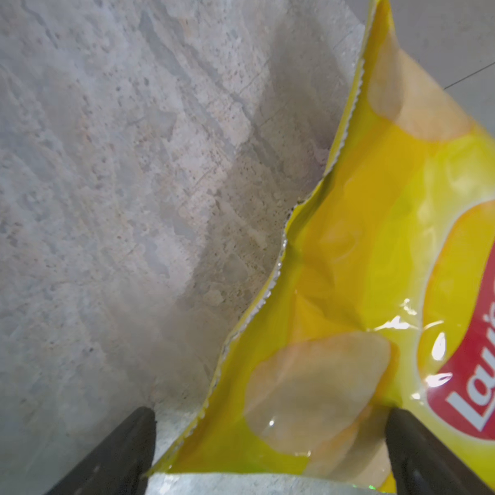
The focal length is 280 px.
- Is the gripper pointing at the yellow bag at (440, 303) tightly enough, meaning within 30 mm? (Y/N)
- N
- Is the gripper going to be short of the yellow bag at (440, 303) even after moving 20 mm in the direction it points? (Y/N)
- N
